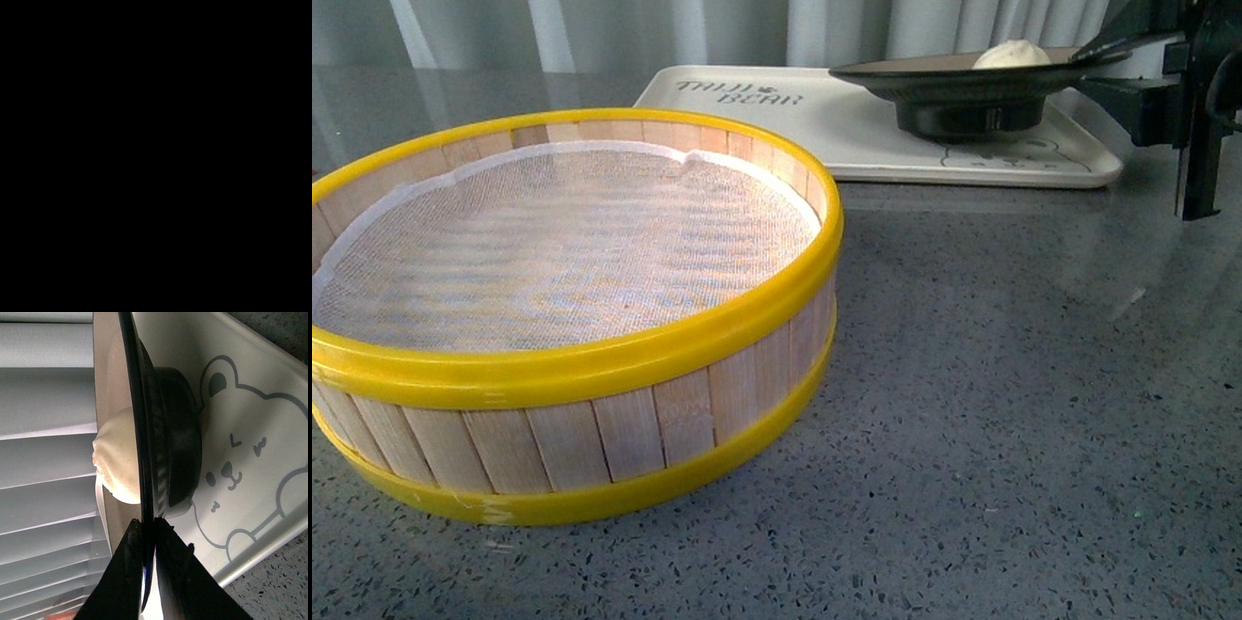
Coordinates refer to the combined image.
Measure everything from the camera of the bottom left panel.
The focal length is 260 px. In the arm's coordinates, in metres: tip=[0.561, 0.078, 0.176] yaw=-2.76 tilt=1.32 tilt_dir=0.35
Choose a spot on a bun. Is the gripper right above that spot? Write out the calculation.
Bun: at (116, 463)
Going straight down, the gripper lands at: (283, 503)
Gap right in the picture ≈ -0.064 m
Gap up in the picture ≈ -0.004 m
Picture right, in the arm's axes = (cos(yaw), sin(yaw)) = (cos(-2.76), sin(-2.76)) = (-0.928, -0.372)
Picture up, in the arm's axes = (-sin(yaw), cos(yaw)) = (0.372, -0.928)
Move = gap right · picture right + gap up · picture up = -0.064 · (-0.928, -0.372) + (-0.004) · (0.372, -0.928) = (0.058, 0.028) m
Goal = tip + move = (0.561, 0.078) + (0.058, 0.028) = (0.619, 0.106) m
Length of the move = √(0.058² + 0.028²) = 0.064 m
Lined up (within 0.02 m)? 0.064 ≥ 0.02, so no
